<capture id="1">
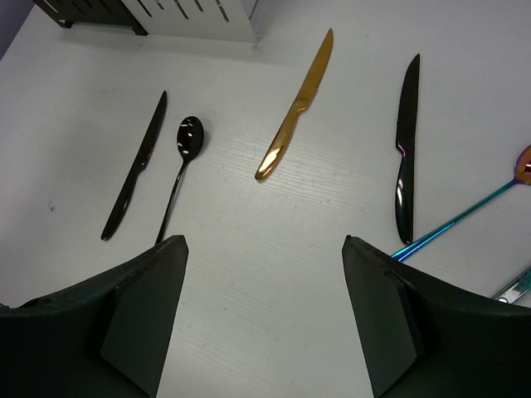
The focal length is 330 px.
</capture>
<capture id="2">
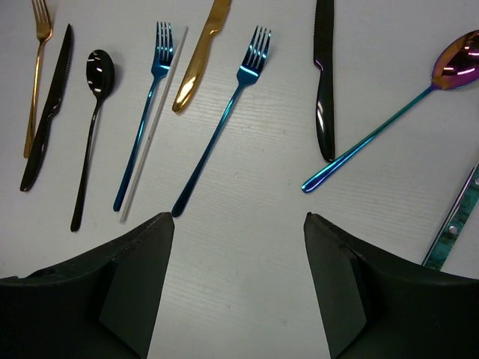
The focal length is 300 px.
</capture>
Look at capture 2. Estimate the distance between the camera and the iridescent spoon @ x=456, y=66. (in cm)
Relative to the camera, the iridescent spoon @ x=456, y=66 sits at a depth of 25.1 centimetres.

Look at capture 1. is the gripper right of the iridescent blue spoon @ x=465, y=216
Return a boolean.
False

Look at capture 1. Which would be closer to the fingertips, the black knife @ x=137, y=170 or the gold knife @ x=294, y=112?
Of the black knife @ x=137, y=170 and the gold knife @ x=294, y=112, the one closer to the gripper's fingertips is the gold knife.

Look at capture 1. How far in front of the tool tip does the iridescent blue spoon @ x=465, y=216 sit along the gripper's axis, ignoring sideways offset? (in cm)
The along-axis distance from the fingertips to the iridescent blue spoon @ x=465, y=216 works out to 10.7 centimetres.

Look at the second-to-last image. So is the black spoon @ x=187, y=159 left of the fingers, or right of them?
Measured against the claw, the black spoon @ x=187, y=159 lies left.

